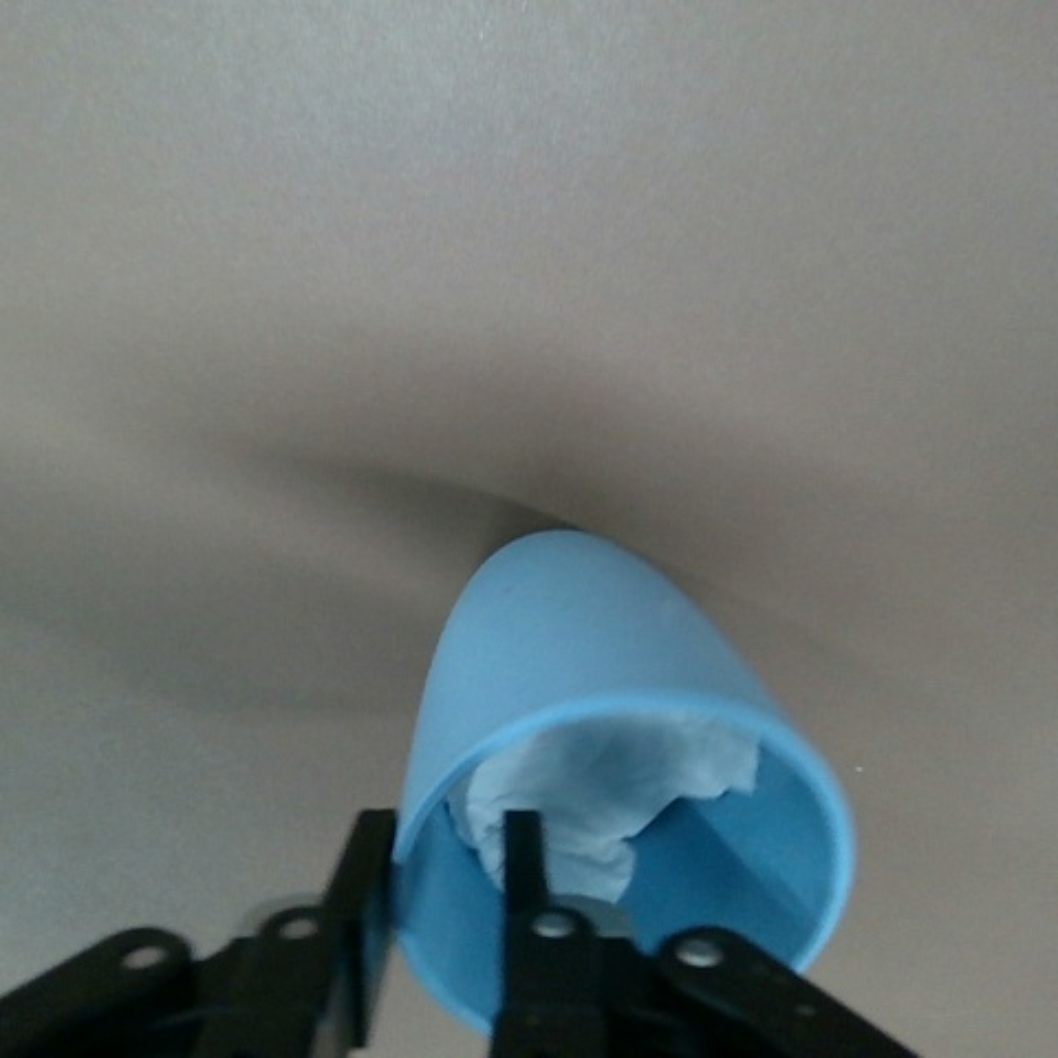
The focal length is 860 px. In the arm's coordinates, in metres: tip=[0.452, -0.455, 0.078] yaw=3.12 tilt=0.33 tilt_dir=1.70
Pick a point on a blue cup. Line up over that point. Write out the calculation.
Blue cup: at (565, 633)
Going straight down, the gripper lands at: (447, 861)
Offset right in the picture ~ 0.024 m
Offset up in the picture ~ 0.043 m
Picture right, in the arm's axes = (cos(yaw), sin(yaw)) = (cos(3.12), sin(3.12)) = (-1.000, 0.022)
Picture up, in the arm's axes = (-sin(yaw), cos(yaw)) = (-0.022, -1.000)
Move = offset right * picture right + offset up * picture up = 0.024 * (-1.000, 0.022) + 0.043 * (-0.022, -1.000) = (-0.025, -0.042) m
Goal = tip + move = (0.452, -0.455) + (-0.025, -0.042) = (0.427, -0.497) m
Distance to move = sqrt((-0.025)**2 + (-0.042)**2) = 0.049 m
Lined up already (within 0.02 m)? 0.049 >= 0.02, so no
